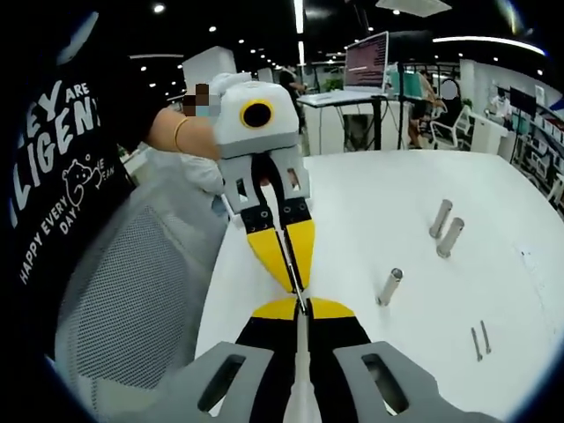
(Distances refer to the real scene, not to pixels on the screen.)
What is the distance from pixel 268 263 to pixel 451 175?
0.53 m

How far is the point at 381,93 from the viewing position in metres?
0.45

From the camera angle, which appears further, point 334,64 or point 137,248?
point 334,64

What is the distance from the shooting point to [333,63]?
3810 millimetres

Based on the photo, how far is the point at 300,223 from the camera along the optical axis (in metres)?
0.13

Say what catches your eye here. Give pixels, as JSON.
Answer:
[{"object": "thin cotter pin", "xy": [299, 292]}]

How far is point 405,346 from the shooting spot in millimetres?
136

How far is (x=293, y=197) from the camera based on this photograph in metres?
0.14

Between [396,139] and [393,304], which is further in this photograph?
[396,139]

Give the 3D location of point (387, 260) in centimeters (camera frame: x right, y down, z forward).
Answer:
(13.0, 6.3, 23.1)

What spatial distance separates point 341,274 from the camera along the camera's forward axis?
23.0 cm

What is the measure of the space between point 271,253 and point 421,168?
1.591ft

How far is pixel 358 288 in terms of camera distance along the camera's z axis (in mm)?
209

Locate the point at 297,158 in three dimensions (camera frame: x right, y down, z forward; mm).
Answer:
(3, -51, 164)

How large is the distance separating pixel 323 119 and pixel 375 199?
5.454ft

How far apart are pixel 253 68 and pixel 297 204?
221.21 inches

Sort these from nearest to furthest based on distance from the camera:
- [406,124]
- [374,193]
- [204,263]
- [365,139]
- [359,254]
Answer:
[359,254]
[204,263]
[374,193]
[406,124]
[365,139]

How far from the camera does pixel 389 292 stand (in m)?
0.17
